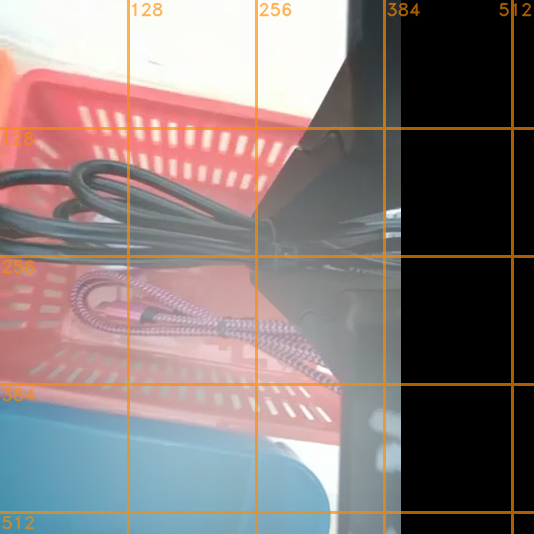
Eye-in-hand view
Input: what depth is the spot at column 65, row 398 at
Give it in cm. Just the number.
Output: 11.6
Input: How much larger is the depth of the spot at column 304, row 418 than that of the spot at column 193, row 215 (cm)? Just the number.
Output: 3.4
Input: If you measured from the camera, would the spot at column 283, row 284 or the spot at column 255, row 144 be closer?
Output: spot at column 283, row 284
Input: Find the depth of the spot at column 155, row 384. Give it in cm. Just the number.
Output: 13.6
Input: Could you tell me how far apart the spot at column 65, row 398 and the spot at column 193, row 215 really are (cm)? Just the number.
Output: 7.5
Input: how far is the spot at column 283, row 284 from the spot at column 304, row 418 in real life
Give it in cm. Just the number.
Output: 7.1
